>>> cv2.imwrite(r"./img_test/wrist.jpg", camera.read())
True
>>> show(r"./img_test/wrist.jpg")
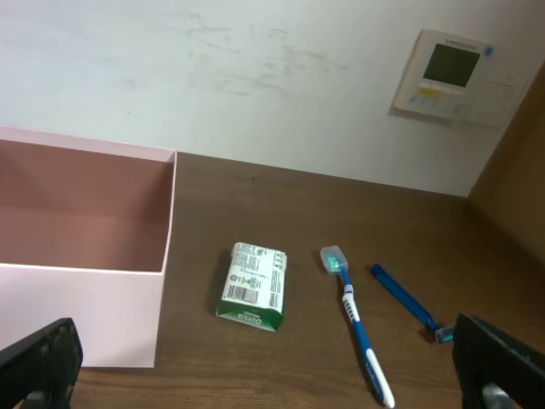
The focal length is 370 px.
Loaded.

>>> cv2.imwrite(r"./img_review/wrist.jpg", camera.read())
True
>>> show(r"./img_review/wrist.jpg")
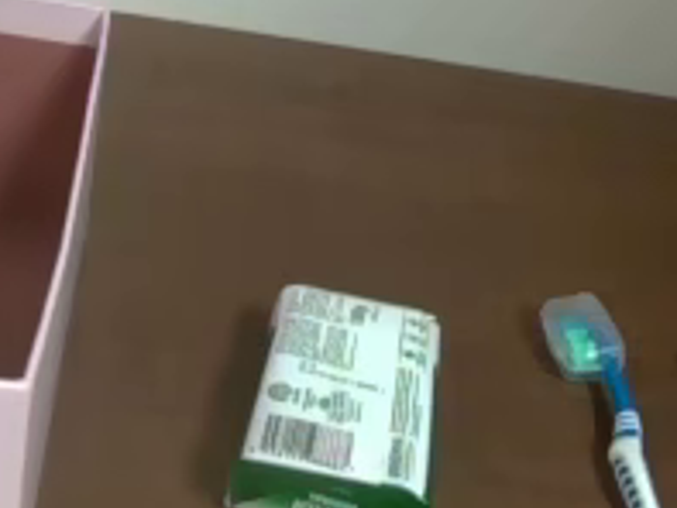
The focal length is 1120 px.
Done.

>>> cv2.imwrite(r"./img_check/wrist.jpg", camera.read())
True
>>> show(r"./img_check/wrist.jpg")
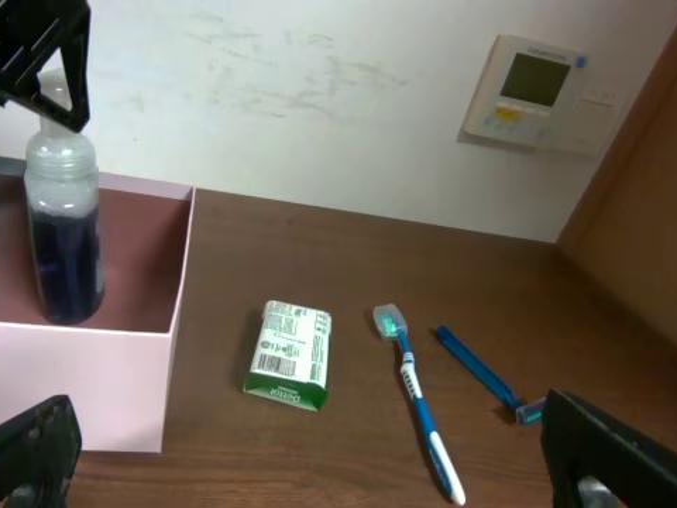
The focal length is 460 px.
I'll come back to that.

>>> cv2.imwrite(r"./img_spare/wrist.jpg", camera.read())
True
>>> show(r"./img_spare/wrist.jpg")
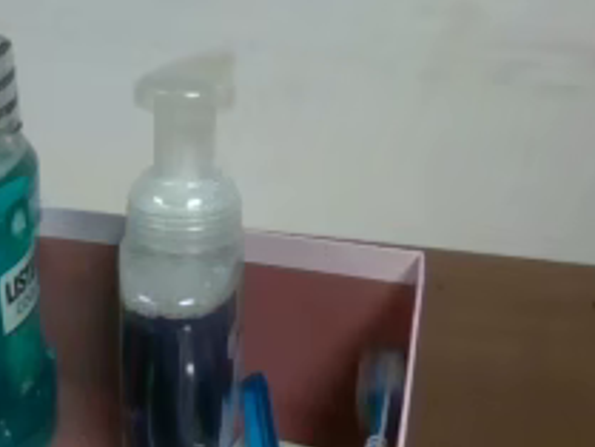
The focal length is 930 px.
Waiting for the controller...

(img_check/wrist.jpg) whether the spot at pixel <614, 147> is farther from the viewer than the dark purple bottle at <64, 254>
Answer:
Yep.
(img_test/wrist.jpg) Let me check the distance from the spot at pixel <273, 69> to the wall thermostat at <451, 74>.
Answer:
Measured point to point, the spot at pixel <273, 69> and the wall thermostat at <451, 74> are 0.289 m apart.
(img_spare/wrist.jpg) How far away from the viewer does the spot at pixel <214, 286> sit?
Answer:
The depth of the spot at pixel <214, 286> is 0.337 m.
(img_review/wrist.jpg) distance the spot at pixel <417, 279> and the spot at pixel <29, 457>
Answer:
The distance from the spot at pixel <417, 279> to the spot at pixel <29, 457> is 0.234 m.
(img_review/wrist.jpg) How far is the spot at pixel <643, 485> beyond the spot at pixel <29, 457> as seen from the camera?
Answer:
The range offset of the spot at pixel <643, 485> beyond the spot at pixel <29, 457> is 0.123 m.
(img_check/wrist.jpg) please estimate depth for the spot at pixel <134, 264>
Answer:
The estimated depth of the spot at pixel <134, 264> from the camera is 0.392 m.
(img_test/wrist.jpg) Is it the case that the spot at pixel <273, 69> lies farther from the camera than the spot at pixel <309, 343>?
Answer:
Yep.
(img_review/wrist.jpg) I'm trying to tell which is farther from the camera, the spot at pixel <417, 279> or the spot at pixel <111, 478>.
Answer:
Of the spot at pixel <417, 279> and the spot at pixel <111, 478>, the camera is farther from the spot at pixel <417, 279>.
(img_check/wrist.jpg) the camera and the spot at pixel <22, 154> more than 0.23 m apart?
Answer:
Yep.
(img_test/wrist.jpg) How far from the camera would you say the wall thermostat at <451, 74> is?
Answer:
The wall thermostat at <451, 74> lies at roughly 0.602 m from the camera.
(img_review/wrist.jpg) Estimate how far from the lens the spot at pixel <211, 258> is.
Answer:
The camera sees the spot at pixel <211, 258> at a depth of 0.435 m.
